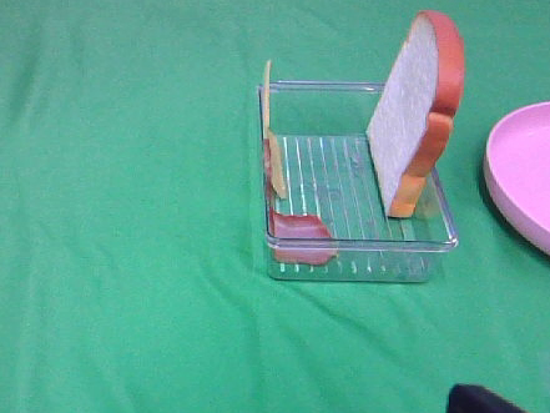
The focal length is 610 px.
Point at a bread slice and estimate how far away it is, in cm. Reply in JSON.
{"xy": [409, 129], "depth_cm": 46.5}
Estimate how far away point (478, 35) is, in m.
0.694
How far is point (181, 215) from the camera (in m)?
0.504
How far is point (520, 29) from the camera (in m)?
0.704
